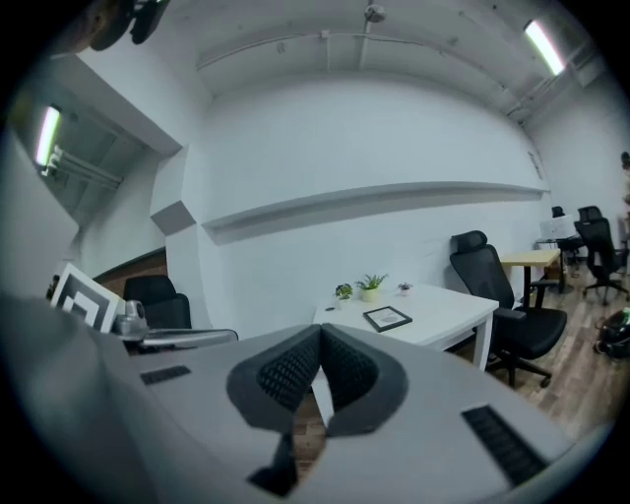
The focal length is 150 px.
**Please report the distance between the lens and the surface at (347,257).**
40.4 inches

**camera to the surface at (436,147) distance pls**
35.6 inches

**Which has more distance from the camera: the surface at (245,181) or the surface at (384,306)?**
The surface at (245,181)

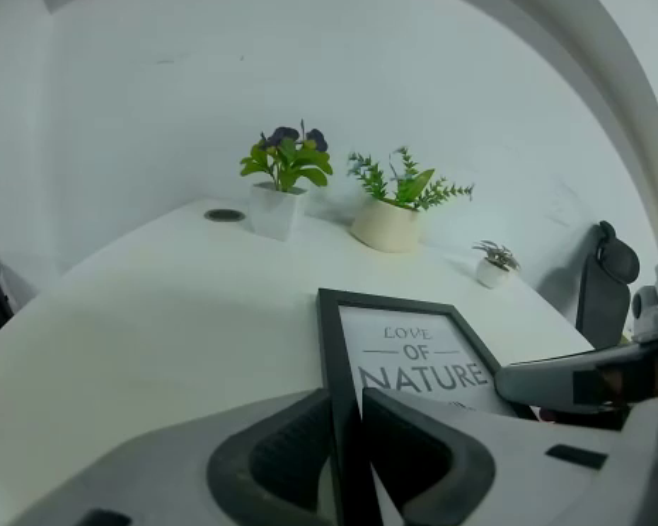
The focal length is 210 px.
**Please report the distance between the lens and the surface at (364,130).**
15.1 inches

**camera to the surface at (293,300) distance pls**
7.5 inches

**Which has more distance from the camera: the surface at (481,167) or the surface at (474,238)?**
The surface at (474,238)

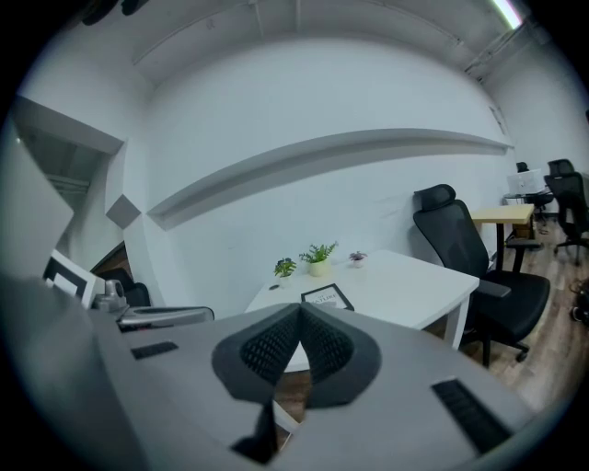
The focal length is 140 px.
**Please report the distance between the lens and the surface at (280,111).**
25.7 inches

**camera to the surface at (285,267) distance pls**
27.4 inches

**Which has more distance from the camera: the surface at (201,211) or the surface at (321,315)?**
The surface at (201,211)

